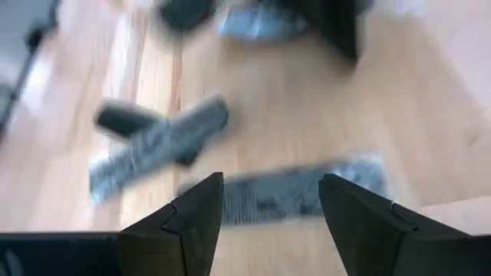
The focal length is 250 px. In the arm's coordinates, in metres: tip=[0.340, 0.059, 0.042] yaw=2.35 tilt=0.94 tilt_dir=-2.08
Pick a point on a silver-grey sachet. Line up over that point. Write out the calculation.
Silver-grey sachet: at (284, 192)
Where the gripper would land: (292, 209)
Offset right in the image ~ -0.005 m
Offset up in the image ~ 0.011 m
Image right, in the arm's axes = (cos(yaw), sin(yaw)) = (cos(2.35), sin(2.35)) = (-0.703, 0.711)
Image up, in the arm's axes = (-sin(yaw), cos(yaw)) = (-0.711, -0.703)
Move = offset right * image right + offset up * image up = -0.005 * (-0.703, 0.711) + 0.011 * (-0.711, -0.703) = (-0.004, -0.011) m
New position = tip + move = (0.340, 0.059) + (-0.004, -0.011) = (0.336, 0.048) m
Length of the move = sqrt((-0.004)**2 + (-0.011)**2) = 0.012 m
Lined up to begin with (within 0.02 m)? 0.012 < 0.02, so yes
